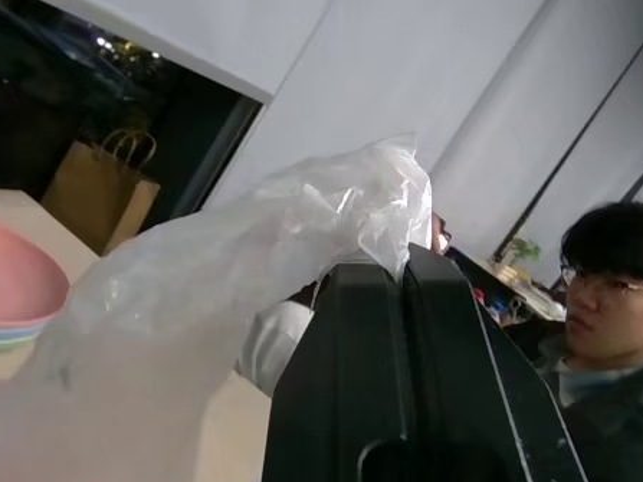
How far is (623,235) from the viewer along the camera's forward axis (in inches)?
31.15

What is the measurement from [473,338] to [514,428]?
0.013 metres

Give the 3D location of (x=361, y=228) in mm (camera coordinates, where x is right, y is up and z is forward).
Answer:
(7, 2, 97)

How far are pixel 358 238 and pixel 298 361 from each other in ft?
0.104

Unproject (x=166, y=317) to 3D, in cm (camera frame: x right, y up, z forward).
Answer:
(-3.2, -1.6, 11.9)

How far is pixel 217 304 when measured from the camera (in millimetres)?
114

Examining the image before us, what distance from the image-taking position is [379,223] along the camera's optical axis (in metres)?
0.096

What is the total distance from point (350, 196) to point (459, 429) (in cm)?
5.4

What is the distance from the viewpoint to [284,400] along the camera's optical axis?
6.6cm

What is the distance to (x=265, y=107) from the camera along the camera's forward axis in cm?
129.3

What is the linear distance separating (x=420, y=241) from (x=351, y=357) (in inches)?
1.45

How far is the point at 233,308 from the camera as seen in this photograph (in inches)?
4.42

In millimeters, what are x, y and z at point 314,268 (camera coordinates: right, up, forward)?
(-1, -5, 103)

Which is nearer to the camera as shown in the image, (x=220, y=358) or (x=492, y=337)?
(x=492, y=337)

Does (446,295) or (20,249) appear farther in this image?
(20,249)

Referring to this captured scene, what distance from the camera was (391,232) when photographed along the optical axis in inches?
3.74

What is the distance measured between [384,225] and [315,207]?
1.4cm

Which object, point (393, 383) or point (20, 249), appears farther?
point (20, 249)

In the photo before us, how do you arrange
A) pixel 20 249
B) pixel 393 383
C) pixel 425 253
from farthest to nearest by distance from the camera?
pixel 20 249 > pixel 425 253 > pixel 393 383

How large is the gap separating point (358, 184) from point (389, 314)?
39mm

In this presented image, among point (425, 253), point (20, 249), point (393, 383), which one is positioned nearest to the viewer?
point (393, 383)

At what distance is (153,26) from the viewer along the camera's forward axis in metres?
0.977

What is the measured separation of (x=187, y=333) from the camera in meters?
0.118
